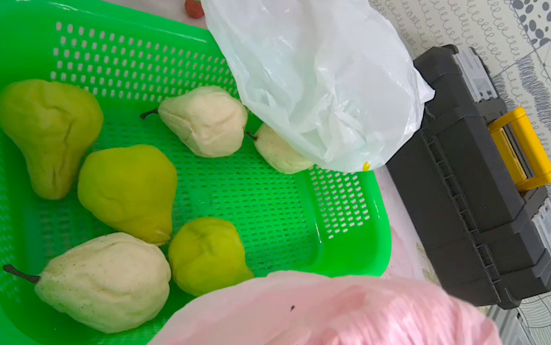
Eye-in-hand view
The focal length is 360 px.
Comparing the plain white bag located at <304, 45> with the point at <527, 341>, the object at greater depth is the point at <527, 341>.
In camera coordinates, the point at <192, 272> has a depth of 12.6 inches.
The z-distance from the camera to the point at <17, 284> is 10.7 inches.
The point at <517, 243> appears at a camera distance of 18.9 inches.
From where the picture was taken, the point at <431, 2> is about 28.3 inches away.
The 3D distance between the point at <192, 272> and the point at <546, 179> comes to 20.6 inches.
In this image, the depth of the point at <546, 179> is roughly 19.4 inches.
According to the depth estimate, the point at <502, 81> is 25.5 inches from the camera.
